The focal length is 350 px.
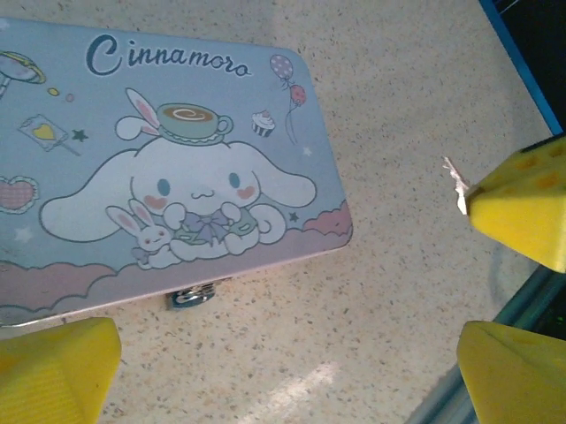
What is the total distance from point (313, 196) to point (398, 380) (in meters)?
0.183

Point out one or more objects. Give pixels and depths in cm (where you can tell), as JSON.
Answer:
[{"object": "lavender Cinnamoroll tin box", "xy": [168, 150], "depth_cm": 16.2}, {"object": "padlock", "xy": [193, 296]}]

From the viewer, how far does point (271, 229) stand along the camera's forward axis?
6.93 inches

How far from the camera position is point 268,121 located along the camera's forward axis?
193mm

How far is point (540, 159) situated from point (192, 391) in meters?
0.221

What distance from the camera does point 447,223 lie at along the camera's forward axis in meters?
0.355

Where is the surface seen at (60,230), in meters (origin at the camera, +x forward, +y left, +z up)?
(0.133, 0.087, -0.007)

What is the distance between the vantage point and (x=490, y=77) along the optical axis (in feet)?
1.585

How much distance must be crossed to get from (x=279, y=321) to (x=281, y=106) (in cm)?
14.6

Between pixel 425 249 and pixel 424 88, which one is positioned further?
pixel 424 88

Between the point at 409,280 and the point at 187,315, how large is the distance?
19.8cm

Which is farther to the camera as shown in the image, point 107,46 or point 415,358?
point 415,358

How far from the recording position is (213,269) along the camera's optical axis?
0.515ft

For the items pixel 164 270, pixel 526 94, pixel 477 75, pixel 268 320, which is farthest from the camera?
pixel 526 94

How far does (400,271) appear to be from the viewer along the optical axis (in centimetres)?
30.8

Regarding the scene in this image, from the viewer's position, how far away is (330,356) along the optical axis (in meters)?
0.254

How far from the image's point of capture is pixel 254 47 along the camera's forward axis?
0.202 meters

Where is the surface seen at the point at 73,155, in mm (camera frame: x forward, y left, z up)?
(143, 87, 24)
